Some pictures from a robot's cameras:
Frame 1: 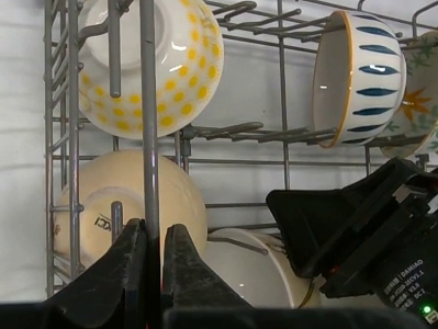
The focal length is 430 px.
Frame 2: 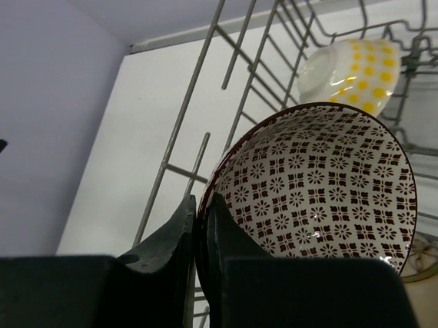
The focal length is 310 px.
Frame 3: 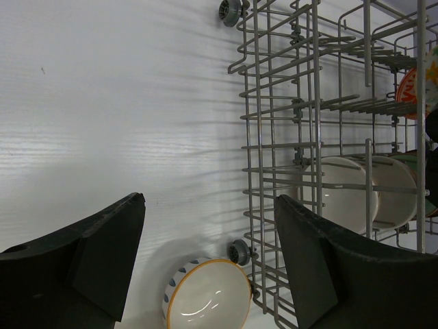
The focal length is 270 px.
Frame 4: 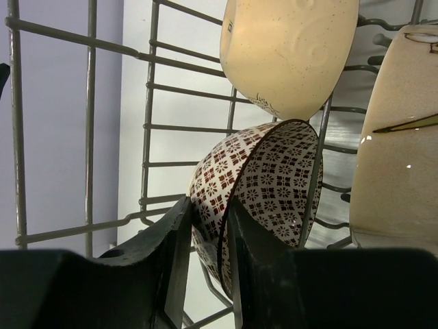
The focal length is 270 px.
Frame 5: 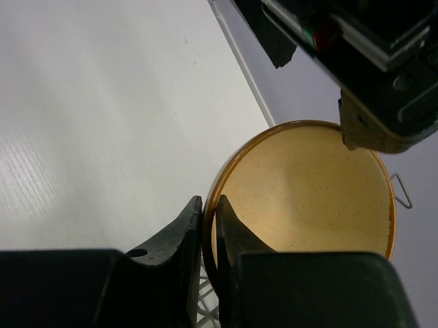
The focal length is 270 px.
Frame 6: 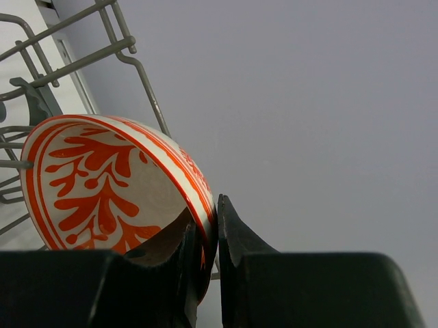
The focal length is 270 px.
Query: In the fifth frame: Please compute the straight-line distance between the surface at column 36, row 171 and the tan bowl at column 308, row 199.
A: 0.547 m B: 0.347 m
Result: B
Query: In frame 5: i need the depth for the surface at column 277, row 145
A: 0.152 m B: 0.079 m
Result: A
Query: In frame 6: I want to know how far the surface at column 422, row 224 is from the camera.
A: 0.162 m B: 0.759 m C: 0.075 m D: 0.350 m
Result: D
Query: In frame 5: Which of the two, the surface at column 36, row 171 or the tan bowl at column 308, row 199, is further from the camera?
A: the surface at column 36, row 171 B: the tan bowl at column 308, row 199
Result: A
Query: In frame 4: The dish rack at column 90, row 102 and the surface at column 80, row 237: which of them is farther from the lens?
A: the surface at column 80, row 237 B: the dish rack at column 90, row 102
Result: A
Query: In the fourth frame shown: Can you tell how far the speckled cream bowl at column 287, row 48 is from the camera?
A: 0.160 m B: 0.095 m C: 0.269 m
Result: A
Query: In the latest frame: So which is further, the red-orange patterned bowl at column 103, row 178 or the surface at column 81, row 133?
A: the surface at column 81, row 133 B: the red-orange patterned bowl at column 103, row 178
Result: B
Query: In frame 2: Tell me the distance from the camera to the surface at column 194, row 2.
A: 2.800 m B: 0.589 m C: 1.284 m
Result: B
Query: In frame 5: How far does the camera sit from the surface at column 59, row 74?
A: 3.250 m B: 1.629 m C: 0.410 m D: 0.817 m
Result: C
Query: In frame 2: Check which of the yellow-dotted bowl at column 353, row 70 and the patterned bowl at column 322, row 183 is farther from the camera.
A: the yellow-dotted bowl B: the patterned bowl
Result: A
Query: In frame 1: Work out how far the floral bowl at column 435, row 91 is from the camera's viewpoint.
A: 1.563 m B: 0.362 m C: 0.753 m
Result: B
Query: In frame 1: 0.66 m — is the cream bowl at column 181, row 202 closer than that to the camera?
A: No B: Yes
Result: B
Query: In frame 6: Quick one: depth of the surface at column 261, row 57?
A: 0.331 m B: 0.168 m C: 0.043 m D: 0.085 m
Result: A
